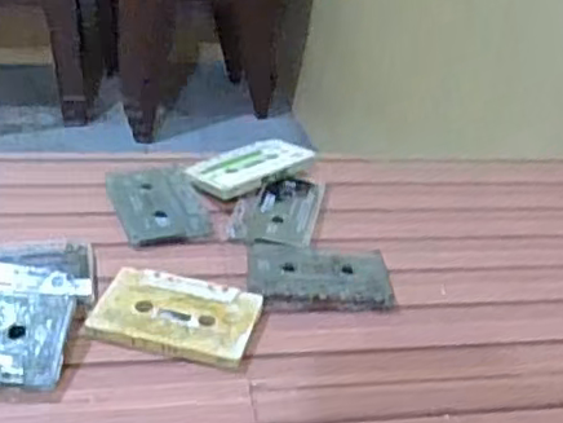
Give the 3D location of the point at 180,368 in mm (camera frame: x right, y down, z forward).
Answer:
(-61, 94, 473)

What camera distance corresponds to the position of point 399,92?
1.761 m

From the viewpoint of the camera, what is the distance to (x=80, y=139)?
2.507 m

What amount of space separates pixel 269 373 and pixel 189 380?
0.049 meters

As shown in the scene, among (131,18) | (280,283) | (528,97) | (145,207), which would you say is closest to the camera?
(280,283)

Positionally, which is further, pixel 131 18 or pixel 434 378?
pixel 131 18

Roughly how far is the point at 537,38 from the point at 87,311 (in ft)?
3.133

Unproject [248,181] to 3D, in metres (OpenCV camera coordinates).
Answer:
(-0.027, -0.024, 0.633)

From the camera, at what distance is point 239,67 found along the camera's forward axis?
2847 mm

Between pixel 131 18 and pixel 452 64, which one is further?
pixel 131 18

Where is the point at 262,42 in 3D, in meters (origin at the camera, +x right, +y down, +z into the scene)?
(-0.066, -0.594, 2.752)

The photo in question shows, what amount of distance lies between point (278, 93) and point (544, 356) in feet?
7.695

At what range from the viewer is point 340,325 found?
0.519 meters

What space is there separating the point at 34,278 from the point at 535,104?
93.3cm

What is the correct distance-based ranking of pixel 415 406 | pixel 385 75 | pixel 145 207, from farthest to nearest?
pixel 385 75, pixel 145 207, pixel 415 406

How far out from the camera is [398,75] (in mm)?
1759

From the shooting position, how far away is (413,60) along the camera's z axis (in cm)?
166.2

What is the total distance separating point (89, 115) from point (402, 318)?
2129mm

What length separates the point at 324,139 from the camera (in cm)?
239.3

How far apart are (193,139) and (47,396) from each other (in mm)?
2037

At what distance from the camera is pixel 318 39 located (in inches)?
95.47

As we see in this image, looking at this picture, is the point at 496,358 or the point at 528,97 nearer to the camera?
the point at 496,358

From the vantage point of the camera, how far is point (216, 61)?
2852mm
